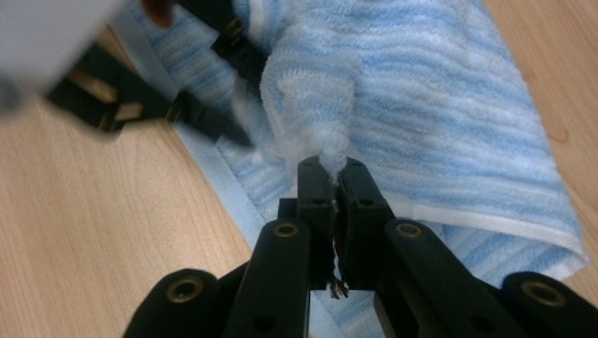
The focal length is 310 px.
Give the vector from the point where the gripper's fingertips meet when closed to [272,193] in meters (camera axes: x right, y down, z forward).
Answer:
(-0.023, 0.007, 0.053)

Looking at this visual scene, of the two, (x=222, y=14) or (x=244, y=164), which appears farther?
(x=244, y=164)

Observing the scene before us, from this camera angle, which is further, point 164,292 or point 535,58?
point 535,58

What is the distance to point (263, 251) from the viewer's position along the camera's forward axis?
65 millimetres

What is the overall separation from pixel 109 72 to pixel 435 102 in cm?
13.8

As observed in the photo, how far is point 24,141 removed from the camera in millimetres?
164

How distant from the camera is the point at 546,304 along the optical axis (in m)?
0.052

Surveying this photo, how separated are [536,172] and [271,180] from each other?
14.4 centimetres

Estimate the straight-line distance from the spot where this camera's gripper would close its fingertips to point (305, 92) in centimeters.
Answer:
3.5

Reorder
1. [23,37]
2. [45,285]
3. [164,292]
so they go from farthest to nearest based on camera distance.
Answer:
[45,285]
[23,37]
[164,292]

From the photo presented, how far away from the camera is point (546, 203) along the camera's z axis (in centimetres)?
16.1

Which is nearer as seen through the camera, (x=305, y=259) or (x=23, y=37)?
(x=305, y=259)

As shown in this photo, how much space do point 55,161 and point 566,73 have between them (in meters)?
0.299

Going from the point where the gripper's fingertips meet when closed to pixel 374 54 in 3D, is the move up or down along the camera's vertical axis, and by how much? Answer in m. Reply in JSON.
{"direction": "up", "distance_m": 0.049}

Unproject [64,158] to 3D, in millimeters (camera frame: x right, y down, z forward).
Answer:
(-126, -6, 164)

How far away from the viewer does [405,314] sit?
0.215 ft

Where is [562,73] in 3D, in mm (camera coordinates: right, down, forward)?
(161, -58, 186)

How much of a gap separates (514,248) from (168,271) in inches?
7.17

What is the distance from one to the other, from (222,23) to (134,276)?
130 mm

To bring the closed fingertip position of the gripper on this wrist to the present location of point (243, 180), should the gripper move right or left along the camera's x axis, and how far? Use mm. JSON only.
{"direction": "left", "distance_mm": 39}

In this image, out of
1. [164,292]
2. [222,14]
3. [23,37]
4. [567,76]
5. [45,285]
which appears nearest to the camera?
[164,292]

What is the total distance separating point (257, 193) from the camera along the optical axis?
0.165 metres

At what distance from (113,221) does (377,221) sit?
0.472 ft

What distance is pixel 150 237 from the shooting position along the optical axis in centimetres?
15.9

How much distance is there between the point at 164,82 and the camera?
0.173m

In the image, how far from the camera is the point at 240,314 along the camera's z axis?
49 millimetres

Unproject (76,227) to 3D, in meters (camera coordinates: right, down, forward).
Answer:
(-0.115, 0.031, 0.158)
